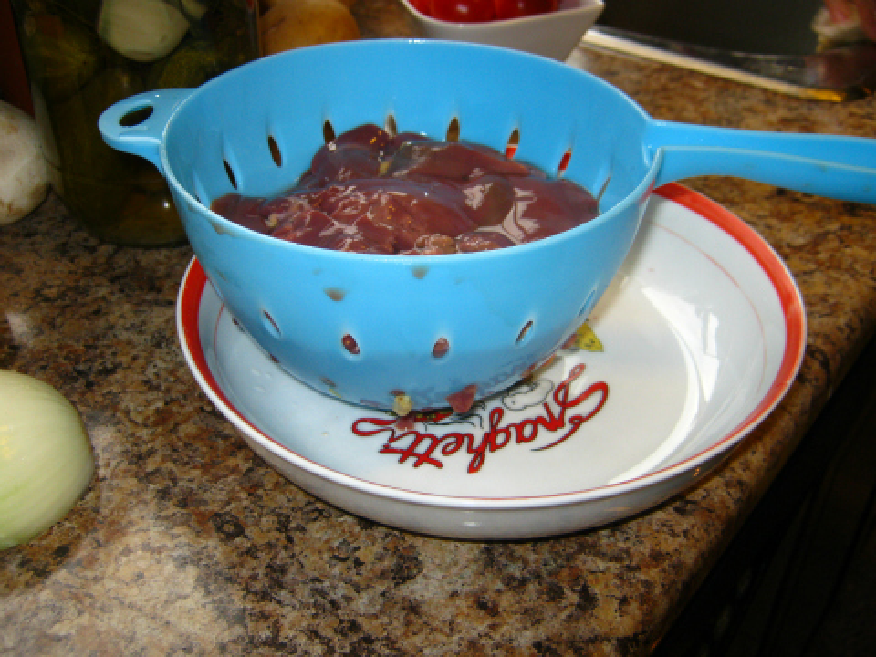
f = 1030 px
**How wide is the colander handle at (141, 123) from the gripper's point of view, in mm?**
Roughly 34 mm.

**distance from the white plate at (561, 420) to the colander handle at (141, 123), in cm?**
Roughly 18.0 cm.

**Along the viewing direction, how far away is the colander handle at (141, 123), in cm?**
Roughly 35.5 cm.

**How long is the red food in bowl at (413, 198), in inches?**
Roughly 5.3 in.

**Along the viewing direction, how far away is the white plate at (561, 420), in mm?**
Roughly 373 mm.

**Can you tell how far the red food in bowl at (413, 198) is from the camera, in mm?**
Roughly 354 mm.

